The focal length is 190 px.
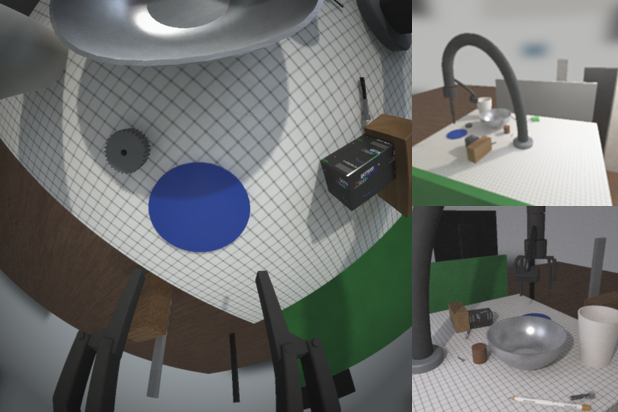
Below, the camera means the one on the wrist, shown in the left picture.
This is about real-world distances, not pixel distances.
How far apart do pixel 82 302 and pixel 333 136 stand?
9.598 ft

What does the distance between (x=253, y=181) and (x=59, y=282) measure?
2719 millimetres

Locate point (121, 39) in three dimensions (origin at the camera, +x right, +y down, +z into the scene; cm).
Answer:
(-6.1, -12.2, 8.6)

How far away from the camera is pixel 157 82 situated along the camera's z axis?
0.124 metres

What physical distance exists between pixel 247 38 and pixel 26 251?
2817mm

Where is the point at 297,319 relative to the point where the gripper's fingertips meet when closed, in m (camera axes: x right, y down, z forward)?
(0.215, 0.215, 0.218)

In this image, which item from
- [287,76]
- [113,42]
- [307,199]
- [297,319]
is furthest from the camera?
[297,319]

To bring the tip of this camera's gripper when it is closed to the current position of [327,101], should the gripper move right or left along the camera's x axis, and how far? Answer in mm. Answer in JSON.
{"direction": "right", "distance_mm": 116}

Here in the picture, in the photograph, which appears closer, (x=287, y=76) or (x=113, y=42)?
(x=113, y=42)

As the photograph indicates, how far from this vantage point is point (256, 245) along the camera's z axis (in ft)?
0.668

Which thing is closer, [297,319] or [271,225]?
[271,225]

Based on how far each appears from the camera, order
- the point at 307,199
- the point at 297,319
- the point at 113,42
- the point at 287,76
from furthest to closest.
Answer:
the point at 297,319 > the point at 307,199 > the point at 287,76 > the point at 113,42

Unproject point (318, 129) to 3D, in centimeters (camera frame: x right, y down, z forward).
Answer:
(10.5, -7.1, 14.0)

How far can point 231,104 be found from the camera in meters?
0.134

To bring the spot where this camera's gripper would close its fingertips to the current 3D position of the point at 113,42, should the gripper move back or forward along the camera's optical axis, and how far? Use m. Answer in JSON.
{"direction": "back", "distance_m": 0.034}

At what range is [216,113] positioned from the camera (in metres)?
0.138

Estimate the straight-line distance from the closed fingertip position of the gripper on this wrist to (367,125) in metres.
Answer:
0.220

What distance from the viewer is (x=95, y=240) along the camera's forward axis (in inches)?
53.30

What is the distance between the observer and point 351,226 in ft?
0.634

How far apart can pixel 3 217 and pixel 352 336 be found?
116.92 inches

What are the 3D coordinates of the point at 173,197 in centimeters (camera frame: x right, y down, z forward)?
(-3.0, -0.7, 17.0)

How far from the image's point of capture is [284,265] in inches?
8.72

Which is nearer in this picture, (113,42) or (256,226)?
(113,42)

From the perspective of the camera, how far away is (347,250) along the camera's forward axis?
214 mm

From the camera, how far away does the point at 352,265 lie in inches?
12.20

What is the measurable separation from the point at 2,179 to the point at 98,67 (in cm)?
220.8

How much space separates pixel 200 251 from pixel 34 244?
2.343 meters
